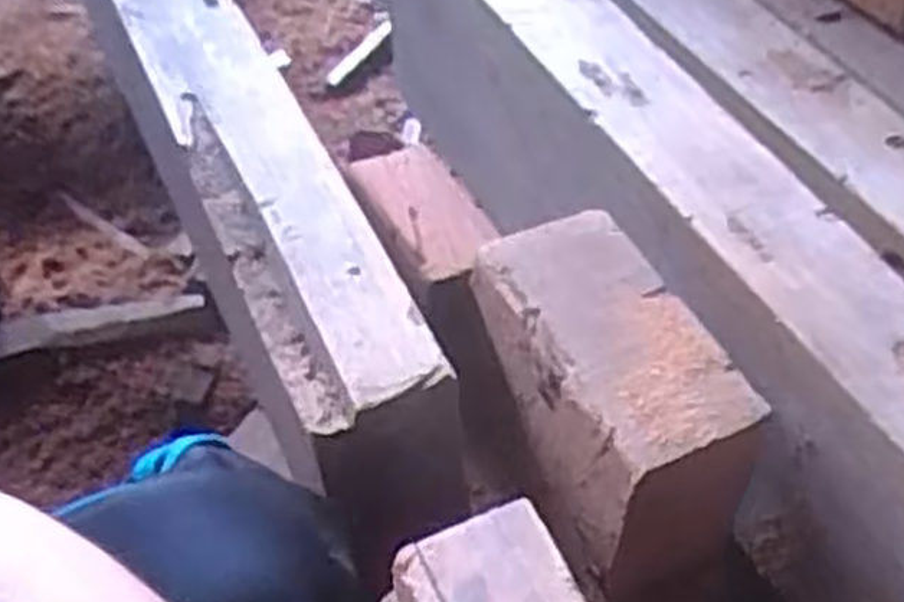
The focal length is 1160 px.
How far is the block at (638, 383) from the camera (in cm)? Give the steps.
Edge pixels: (522, 230), (706, 562)
Real size ≈ 14.0 cm
Apparent size = √((706 - 522)² + (562 - 230)²) = 380 px
Distance from the camera = focal length · real size / apparent size = 1160 · 14.0 / 380 = 42.7 cm
